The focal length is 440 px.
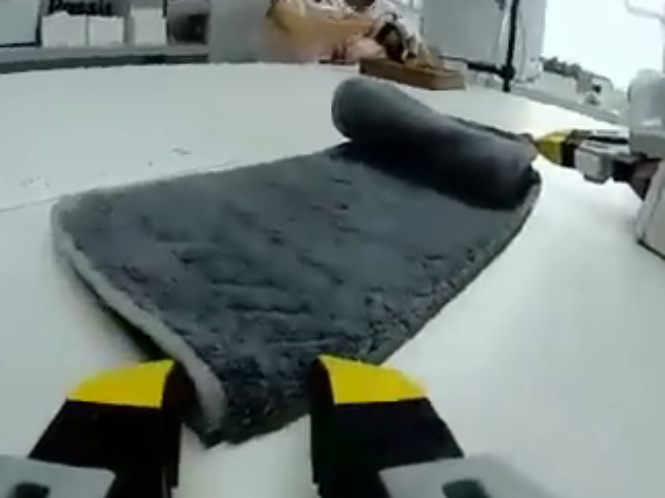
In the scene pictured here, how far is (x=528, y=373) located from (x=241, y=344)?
0.119 meters

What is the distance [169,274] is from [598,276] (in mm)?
260

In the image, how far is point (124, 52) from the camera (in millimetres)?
1906

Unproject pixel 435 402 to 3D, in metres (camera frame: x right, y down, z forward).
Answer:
(0.039, 0.056, 0.149)

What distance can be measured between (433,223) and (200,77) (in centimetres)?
65.8

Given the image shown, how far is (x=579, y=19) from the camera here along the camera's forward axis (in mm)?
4601

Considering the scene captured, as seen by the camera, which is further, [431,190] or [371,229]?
[431,190]

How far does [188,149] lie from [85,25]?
6.482 feet

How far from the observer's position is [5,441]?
91 mm

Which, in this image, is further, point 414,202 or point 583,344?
point 414,202

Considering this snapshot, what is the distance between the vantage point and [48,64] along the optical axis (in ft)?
6.232

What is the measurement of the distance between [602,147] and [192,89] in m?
0.571

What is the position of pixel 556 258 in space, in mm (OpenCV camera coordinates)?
(156, 13, 273)

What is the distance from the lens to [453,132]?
0.325 m

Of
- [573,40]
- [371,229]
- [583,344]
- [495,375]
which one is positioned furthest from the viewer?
[573,40]

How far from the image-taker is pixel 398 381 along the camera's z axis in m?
0.109

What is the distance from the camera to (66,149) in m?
0.299

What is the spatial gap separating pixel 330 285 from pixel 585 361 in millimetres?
129

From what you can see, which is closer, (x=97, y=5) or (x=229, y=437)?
(x=229, y=437)

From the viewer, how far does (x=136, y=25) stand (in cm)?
200.0

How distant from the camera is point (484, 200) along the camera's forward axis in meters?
0.318

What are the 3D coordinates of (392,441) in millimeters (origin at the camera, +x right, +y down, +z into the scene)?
(14, 41, 86)

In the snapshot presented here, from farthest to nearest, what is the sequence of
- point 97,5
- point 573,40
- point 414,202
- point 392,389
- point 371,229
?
point 573,40 > point 97,5 > point 414,202 > point 371,229 > point 392,389
